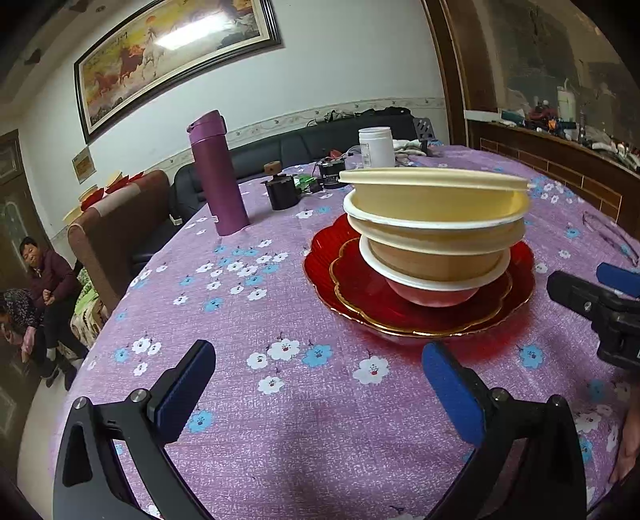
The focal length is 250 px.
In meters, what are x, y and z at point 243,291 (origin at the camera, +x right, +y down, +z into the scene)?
(-0.087, 0.026, 0.273)

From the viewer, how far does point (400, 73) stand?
4.496 ft

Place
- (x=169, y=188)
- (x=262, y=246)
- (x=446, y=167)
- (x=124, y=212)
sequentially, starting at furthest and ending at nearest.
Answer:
(x=169, y=188)
(x=124, y=212)
(x=446, y=167)
(x=262, y=246)

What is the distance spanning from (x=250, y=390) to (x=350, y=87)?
194.1 centimetres

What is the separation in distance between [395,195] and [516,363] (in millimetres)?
150

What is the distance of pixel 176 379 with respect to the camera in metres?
0.072

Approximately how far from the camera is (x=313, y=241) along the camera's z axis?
0.238 metres

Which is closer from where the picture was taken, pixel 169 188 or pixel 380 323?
pixel 380 323

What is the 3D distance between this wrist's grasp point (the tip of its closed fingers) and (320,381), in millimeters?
55

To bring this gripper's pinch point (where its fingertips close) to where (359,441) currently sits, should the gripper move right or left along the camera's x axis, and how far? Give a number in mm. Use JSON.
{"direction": "right", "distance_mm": 24}

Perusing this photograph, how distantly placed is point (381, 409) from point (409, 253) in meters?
0.100

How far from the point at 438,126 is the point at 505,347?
2.076 meters

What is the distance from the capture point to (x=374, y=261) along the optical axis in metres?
0.176

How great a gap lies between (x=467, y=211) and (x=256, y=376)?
0.599 ft

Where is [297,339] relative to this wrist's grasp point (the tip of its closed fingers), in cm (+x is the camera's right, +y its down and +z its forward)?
(-1.8, 2.5, 7.0)

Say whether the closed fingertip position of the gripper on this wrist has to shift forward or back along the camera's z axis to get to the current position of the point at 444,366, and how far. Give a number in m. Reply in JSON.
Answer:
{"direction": "back", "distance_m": 0.045}

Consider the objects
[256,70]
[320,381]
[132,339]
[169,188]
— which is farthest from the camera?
[169,188]

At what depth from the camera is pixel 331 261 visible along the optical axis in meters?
0.233

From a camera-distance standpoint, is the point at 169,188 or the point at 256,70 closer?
the point at 256,70

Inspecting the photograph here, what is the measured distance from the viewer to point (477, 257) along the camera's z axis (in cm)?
12.6

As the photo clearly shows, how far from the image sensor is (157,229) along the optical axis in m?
1.418

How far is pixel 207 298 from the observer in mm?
274

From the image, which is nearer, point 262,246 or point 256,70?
point 262,246

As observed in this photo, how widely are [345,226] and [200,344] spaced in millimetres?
207

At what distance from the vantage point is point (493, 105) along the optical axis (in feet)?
3.443

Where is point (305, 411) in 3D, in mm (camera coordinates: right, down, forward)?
(-9, 94, 144)

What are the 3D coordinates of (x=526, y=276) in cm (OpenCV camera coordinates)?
(16.4, 0.6, 14.3)
